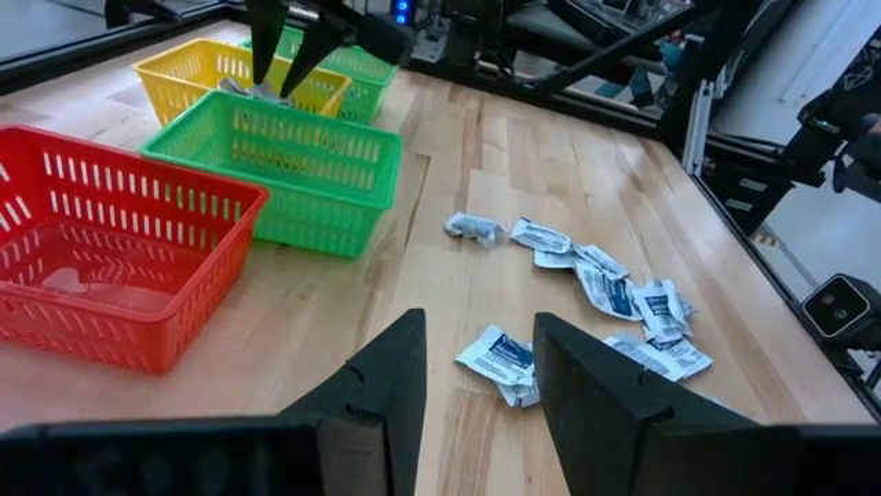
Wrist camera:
Can you confirm the jaws are lined up with the white printed packet at pixel x=530, y=233 to within 5 centimeters? Answer yes or no.

No

What is the forward (approach-axis) distance from the jaw tips to the green bin at pixel x=322, y=159? Reply in plain English.

29.0 centimeters in the pointing direction.

Before grasping the green bin at pixel x=322, y=159, what lateral and vertical alignment move is needed? Reply in plain English.

Adjust 11.6 centimeters to the left and 0.0 centimeters up.

40 centimeters forward along the gripper axis — would that still leave it short of the white printed packet at pixel x=530, y=233? Answer yes or no.

No

